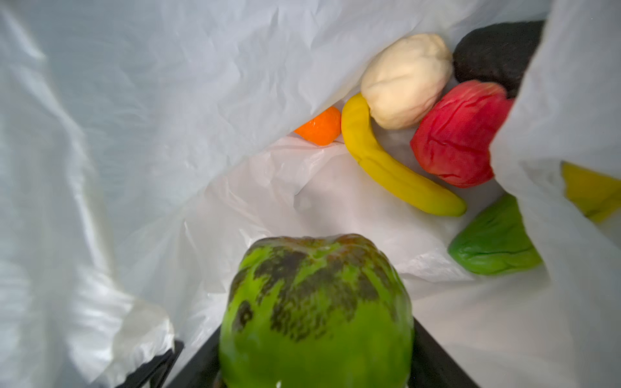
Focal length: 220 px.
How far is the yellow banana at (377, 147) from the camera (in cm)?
20.2
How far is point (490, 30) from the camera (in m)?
0.171
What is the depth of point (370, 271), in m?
0.071
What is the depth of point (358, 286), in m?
0.066
